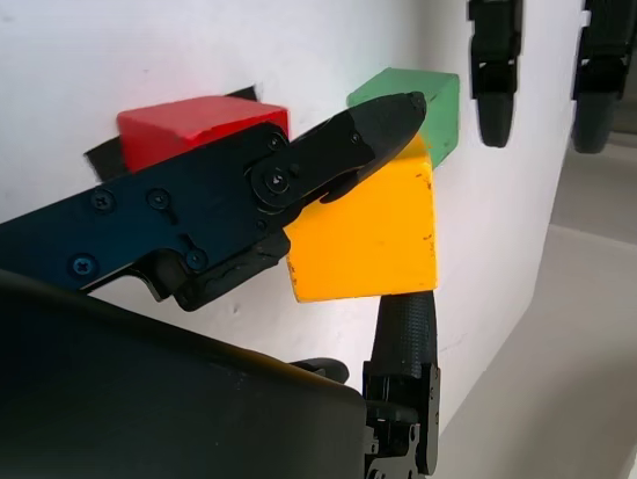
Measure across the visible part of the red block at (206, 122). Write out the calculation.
Actual size ≈ 6.0 cm
Opposite edges: (122, 142), (280, 106)
Size in pixels = √((280 - 122)² + (142 - 106)²) = 162 px
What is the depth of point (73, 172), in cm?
16.1
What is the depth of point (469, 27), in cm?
35.5
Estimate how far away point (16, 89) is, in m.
0.140
